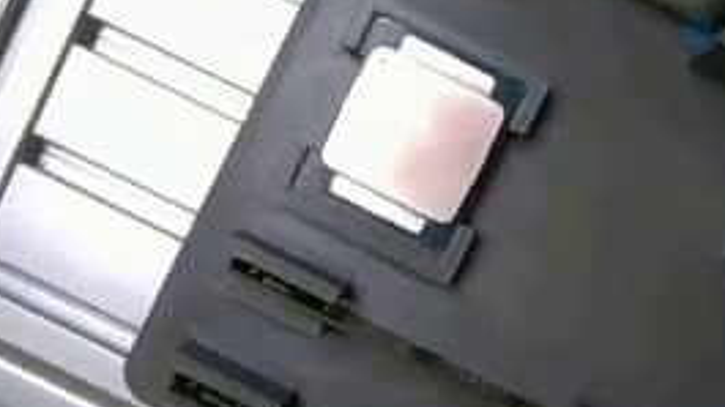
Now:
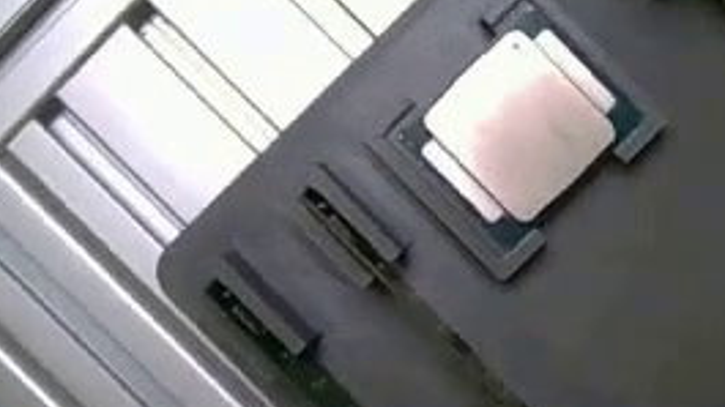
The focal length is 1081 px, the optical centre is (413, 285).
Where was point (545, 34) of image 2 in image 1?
[408, 40]
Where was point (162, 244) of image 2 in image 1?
[123, 354]
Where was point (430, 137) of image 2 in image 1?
[334, 173]
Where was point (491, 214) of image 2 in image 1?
[414, 225]
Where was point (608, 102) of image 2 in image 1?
[488, 83]
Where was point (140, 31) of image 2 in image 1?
[38, 164]
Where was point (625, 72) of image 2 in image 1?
[494, 50]
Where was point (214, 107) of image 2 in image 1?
[130, 212]
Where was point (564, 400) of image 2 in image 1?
[545, 375]
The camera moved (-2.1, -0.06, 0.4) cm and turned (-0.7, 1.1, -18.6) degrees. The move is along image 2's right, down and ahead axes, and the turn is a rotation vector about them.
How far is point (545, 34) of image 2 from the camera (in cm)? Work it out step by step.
In image 1: (408, 40)
Lens distortion: small
Without the rotation = (408, 40) rotated by (0.7, -1.1, 18.6) degrees = (468, 34)
Parallax in x = 468 - 545 = -77 px
Pixels from centre = 468 - 413 = 55 px
Depth = (focal length * move right - pixels from centre * move ahead) / parallax = (1081 * (-2.1) - 55 * 0.4) / (-77) = (-2270.1 - 22) / (-77) = -2292.1 / (-77) = 29.8 cm
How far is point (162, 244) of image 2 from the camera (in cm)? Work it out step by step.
In image 1: (123, 354)
Lens distortion: small
Without the rotation = (123, 354) rotated by (0.7, -1.1, 18.6) degrees = (96, 241)
Parallax in x = 96 - 162 = -66 px
Pixels from centre = 96 - 413 = -317 px
Depth = (focal length * move right - pixels from centre * move ahead) / parallax = (1081 * (-2.1) - (-317) * 0.4) / (-66) = (-2270.1 - (-126.8)) / (-66) = -2143.3 / (-66) = 32.5 cm
